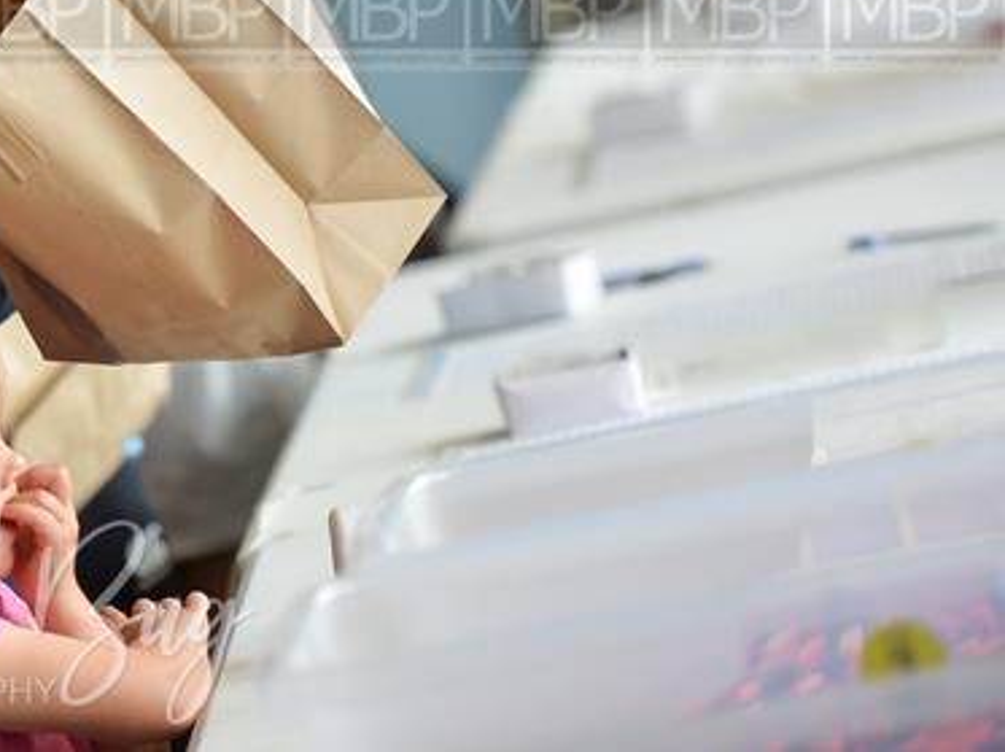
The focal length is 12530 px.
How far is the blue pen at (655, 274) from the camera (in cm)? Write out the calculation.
Edge pixels: (602, 283), (709, 266)
Actual size parallel to the image plane ≈ 7.6 cm
Size in the image = √((709 − 602)² + (283 − 266)²) = 108 px
Depth = focal length × actual size ÷ size in the image = 12530 × 7.6 ÷ 108 = 881.7 cm
